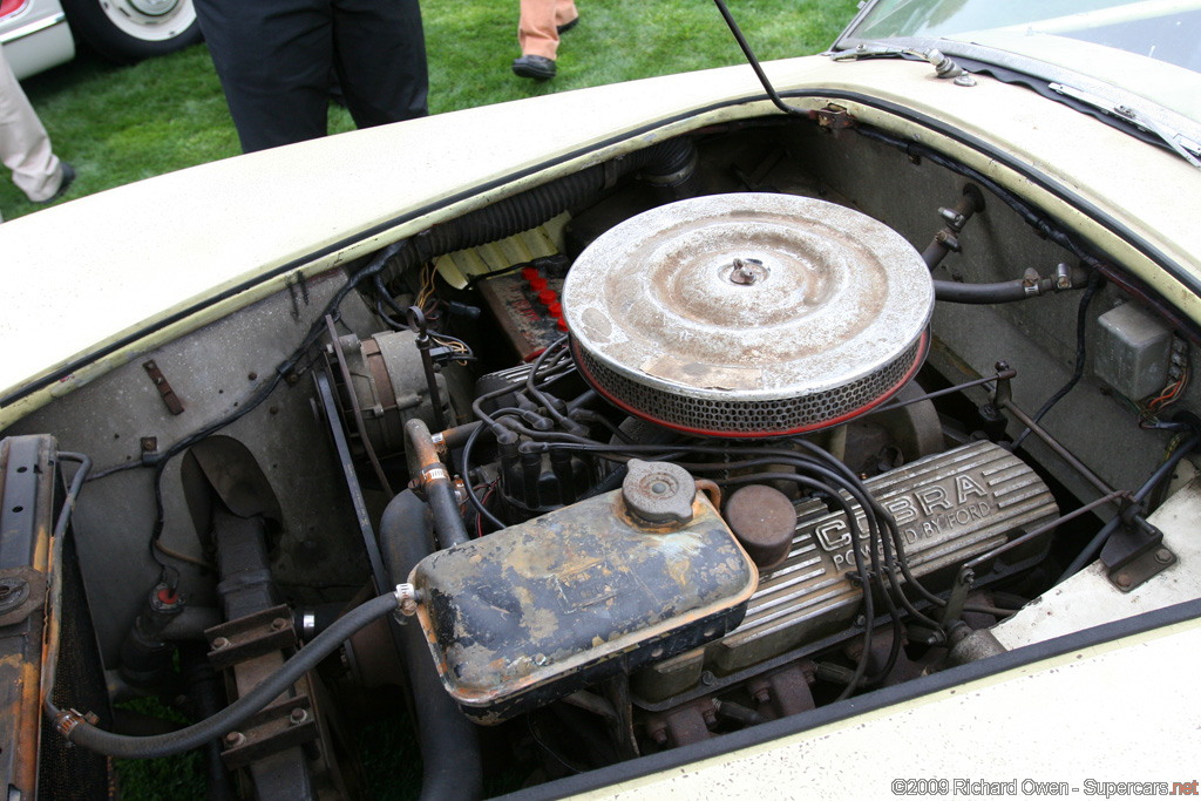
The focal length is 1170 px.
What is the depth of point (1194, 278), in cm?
116.6
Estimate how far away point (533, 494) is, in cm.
123.6
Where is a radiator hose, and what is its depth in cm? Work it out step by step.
Position in the image: (229, 712)
Endpoints: (80, 746), (397, 609)
Span in pixels = √((397 − 80)² + (746 − 609)²) = 345 px
Actual span ≈ 27.9 cm
Depth = focal length × actual span / span in pixels = 1170 × 27.9 / 345 = 94.6 cm
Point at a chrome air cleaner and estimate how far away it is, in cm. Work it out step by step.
Position in the image: (747, 316)
Endpoints: (567, 316), (931, 309)
Span in pixels = √((931 − 567)² + (316 − 309)²) = 364 px
Actual span ≈ 36.8 cm
Depth = focal length × actual span / span in pixels = 1170 × 36.8 / 364 = 118.3 cm
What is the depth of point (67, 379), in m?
1.228
